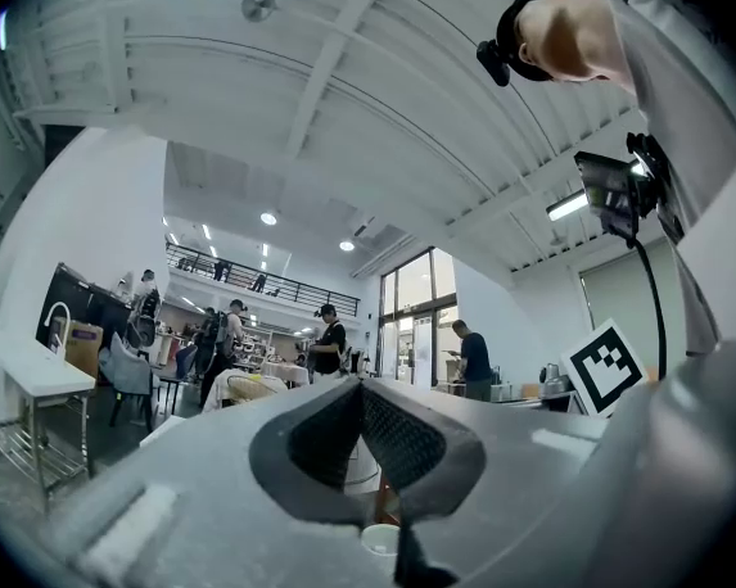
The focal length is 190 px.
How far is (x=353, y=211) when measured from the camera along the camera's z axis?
5.92 m

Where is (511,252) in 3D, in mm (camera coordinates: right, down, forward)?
(2187, -605, 2540)

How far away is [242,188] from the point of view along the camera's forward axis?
5148 millimetres

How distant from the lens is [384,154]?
142.1 centimetres

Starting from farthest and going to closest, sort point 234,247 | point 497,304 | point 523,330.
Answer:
1. point 234,247
2. point 497,304
3. point 523,330

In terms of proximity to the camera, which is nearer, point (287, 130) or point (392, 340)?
point (287, 130)

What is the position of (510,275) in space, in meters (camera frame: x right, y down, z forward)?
(2.534, -0.303, 3.023)

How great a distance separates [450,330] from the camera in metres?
4.56

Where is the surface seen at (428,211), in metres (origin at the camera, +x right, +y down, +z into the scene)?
(0.687, -0.924, 2.021)

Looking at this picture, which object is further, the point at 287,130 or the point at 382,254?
the point at 382,254

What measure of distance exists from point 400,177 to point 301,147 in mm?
933

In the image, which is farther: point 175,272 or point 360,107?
point 175,272

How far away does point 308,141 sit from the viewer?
1.31 meters

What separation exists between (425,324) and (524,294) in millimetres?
2692

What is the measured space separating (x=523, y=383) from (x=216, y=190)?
967.1cm

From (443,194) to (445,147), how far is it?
21.14 inches

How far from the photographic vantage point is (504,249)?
250.3cm

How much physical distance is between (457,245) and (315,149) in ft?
6.28

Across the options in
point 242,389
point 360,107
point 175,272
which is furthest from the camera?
point 175,272

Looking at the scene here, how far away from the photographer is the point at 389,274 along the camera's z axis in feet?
23.76

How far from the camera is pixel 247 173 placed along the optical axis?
468.3 cm

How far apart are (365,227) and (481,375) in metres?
4.59

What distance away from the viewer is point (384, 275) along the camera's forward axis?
24.909ft
